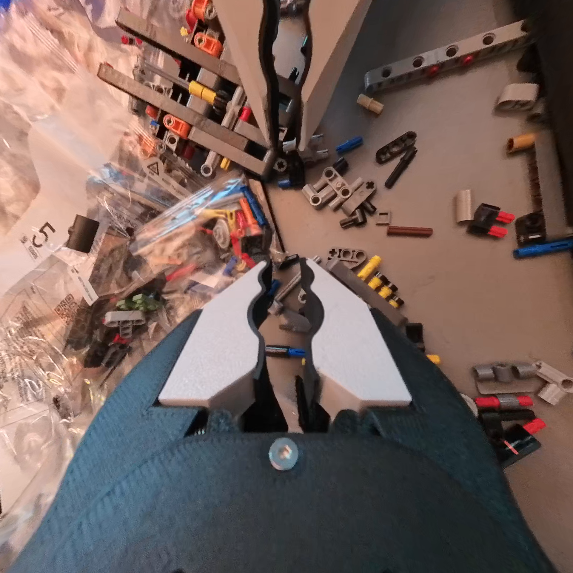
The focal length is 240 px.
Is the bigger bag at (46,241) less than 10cm from the camera? Return a boolean. -> false
Depth estimate for the grey table at (449,303), please. (in cm) -> 13.5cm
What is the direct line distance between the long grey beam at (446,58) and the point at (235,412)? (in cm) -> 19.5cm
So is the brown axle at (409,231) further from the camera than 9cm, would you say? Return a boolean. -> true
Distance from camera: which is greater, the long grey beam at (446,58) or the point at (21,297)? -> the point at (21,297)
What's the depth to the point at (235,412)? (in cm) -> 7.1cm
How far off is the point at (220,187) from whoever took this picture? (in cm) -> 15.9cm
